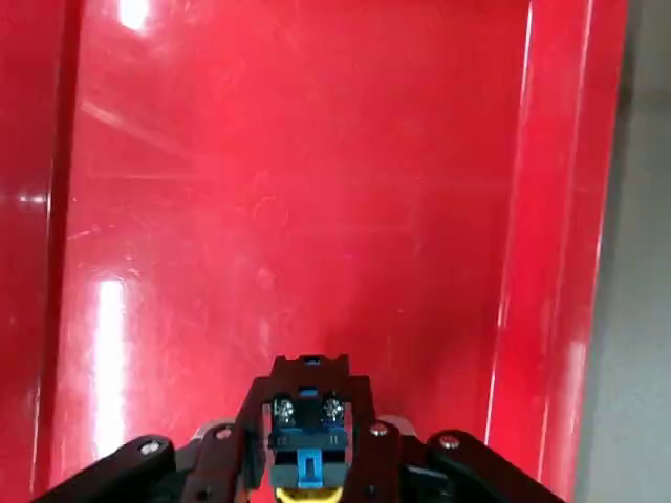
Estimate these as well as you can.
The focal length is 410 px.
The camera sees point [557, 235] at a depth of 6.2 inches.
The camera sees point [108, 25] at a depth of 7.5 inches.
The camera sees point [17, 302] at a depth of 7.3 inches.
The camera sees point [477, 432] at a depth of 7.2 inches.
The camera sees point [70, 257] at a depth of 7.7 inches.
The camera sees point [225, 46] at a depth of 7.4 inches.
